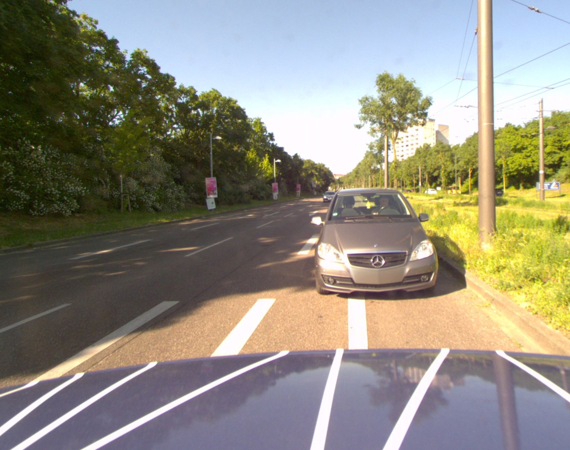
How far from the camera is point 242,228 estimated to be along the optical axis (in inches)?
613

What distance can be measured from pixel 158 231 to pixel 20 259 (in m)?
6.00

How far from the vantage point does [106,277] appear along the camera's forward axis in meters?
7.52

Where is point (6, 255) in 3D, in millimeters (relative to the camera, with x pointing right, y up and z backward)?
(-8086, -819, -11144)

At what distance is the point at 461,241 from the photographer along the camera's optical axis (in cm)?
696

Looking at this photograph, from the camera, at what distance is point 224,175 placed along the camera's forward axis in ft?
131

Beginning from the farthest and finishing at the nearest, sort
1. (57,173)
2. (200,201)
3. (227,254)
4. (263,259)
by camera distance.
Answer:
(200,201)
(57,173)
(227,254)
(263,259)

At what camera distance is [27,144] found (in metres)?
17.7

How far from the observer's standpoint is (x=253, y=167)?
1632 inches

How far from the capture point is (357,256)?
422cm

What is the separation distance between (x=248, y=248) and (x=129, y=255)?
3.30 meters

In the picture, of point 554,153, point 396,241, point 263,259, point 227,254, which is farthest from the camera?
point 554,153

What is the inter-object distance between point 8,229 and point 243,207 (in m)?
18.5

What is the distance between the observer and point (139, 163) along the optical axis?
2439 cm

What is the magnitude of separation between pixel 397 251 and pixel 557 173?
5361 cm

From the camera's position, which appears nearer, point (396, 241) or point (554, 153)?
point (396, 241)

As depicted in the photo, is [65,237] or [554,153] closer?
[65,237]

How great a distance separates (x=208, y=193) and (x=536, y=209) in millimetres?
23400

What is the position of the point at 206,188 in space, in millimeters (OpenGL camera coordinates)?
(-6823, 3461, -30298)

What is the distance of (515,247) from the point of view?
543 cm

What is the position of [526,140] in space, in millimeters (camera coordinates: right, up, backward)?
(37180, 12762, -41021)

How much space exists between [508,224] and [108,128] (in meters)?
23.4

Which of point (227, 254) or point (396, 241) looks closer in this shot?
point (396, 241)
